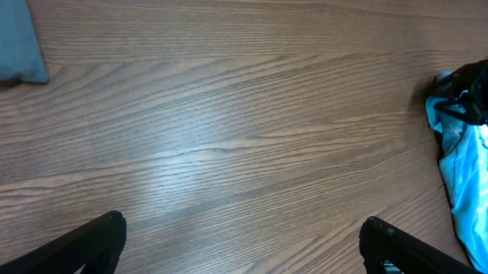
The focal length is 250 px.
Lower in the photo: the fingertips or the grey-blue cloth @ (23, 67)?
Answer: the fingertips
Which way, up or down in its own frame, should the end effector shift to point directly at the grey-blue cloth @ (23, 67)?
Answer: up
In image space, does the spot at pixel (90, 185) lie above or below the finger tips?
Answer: above
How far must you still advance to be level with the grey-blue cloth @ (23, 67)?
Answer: 17.5 centimeters
